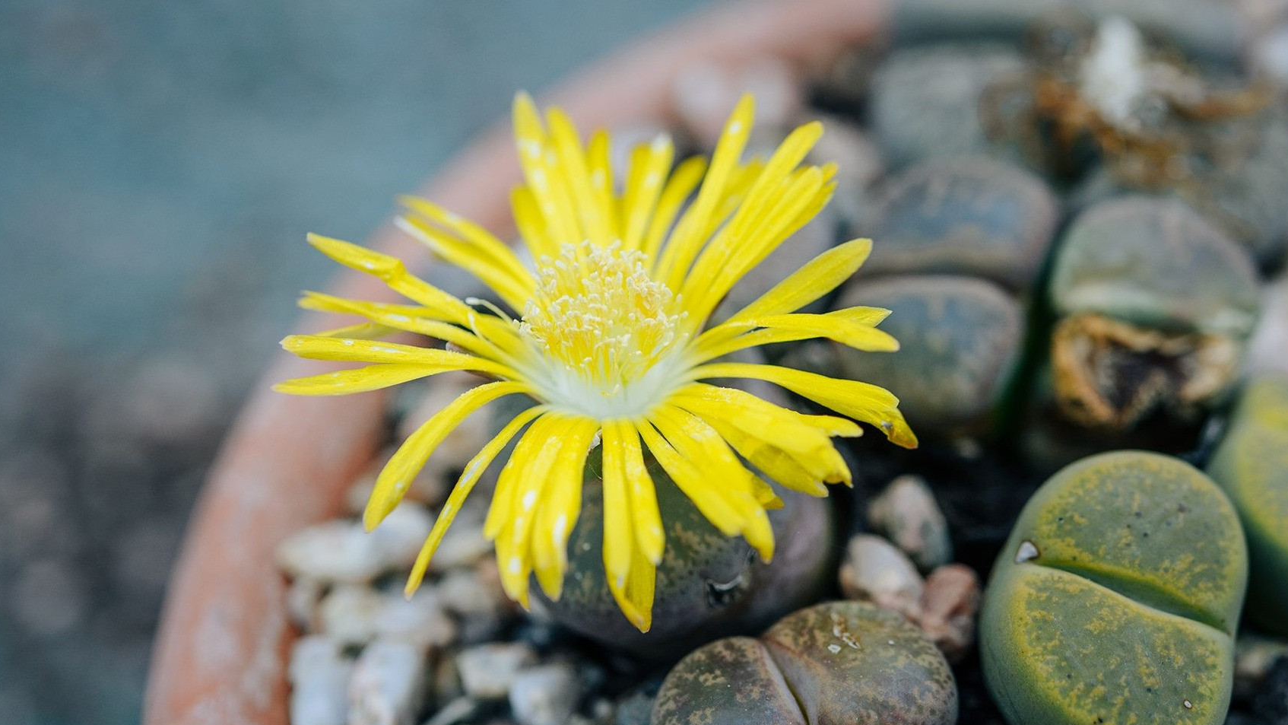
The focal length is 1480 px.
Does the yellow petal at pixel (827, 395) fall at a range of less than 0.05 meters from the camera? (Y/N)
N
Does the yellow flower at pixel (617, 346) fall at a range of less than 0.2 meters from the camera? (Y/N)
Y
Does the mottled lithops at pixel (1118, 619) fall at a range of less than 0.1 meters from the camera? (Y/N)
Y
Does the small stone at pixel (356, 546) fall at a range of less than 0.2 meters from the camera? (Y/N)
Y
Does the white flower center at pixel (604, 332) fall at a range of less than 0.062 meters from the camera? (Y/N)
N
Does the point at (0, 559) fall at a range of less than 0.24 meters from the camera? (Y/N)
Y
